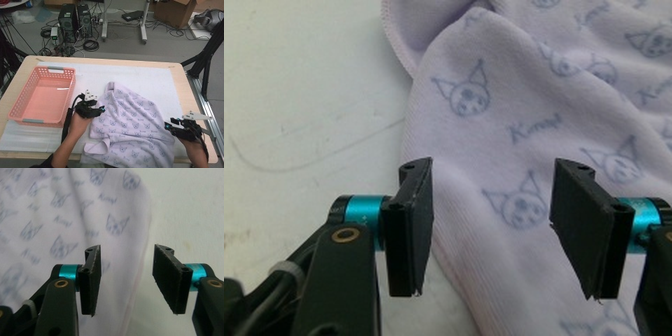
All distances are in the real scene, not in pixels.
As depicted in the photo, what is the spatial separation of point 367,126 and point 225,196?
0.07 meters

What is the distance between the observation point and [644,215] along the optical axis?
7.4 centimetres

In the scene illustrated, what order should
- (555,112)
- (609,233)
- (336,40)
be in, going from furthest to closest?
(336,40) → (555,112) → (609,233)

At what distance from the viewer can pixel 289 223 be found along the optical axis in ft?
0.44

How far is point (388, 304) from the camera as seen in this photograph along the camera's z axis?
11.7 cm

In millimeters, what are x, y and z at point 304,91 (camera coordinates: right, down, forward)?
(-81, -43, 175)

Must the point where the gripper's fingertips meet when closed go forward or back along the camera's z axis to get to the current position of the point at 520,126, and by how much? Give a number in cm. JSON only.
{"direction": "forward", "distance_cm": 4.3}

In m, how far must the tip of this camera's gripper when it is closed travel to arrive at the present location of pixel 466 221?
0.01

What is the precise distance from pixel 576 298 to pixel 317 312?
0.266 ft

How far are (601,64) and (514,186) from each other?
0.10 m

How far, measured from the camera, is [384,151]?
0.15m

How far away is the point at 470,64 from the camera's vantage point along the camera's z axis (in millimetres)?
163

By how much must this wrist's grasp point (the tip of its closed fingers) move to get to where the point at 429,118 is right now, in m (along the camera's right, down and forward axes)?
(-0.025, -0.032, 0.041)

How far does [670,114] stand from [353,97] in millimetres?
183

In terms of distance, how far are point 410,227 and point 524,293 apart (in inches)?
1.95

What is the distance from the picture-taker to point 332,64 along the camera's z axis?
0.19m

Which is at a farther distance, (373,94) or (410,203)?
(373,94)

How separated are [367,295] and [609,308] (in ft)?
0.27

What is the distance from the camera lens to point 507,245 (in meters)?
0.11

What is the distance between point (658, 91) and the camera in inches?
6.91

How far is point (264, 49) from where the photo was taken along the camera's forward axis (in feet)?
0.64

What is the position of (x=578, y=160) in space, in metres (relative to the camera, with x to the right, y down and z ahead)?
(0.064, -0.004, 0.144)

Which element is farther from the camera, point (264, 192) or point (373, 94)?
point (373, 94)

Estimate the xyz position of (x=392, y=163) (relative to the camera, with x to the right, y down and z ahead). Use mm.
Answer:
(-26, -2, 149)

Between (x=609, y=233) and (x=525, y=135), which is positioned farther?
(x=525, y=135)

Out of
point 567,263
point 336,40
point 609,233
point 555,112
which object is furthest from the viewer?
point 336,40

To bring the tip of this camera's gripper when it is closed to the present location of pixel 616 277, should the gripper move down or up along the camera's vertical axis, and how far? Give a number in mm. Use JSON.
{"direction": "down", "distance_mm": 19}
